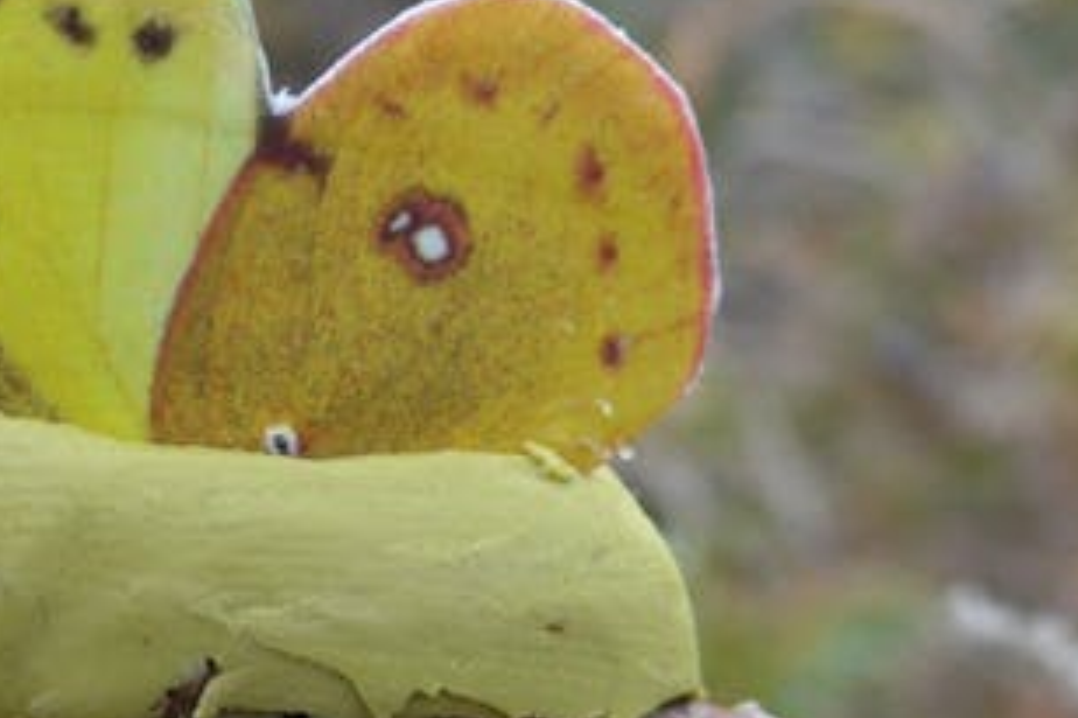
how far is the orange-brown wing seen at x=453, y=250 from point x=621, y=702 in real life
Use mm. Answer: 17 millimetres
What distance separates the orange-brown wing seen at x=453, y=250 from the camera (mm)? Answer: 105 millimetres
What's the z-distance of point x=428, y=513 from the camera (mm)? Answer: 104 millimetres
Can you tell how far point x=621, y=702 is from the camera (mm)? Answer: 104 millimetres
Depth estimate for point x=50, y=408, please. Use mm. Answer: 105 millimetres
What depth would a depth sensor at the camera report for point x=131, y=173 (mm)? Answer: 103 millimetres
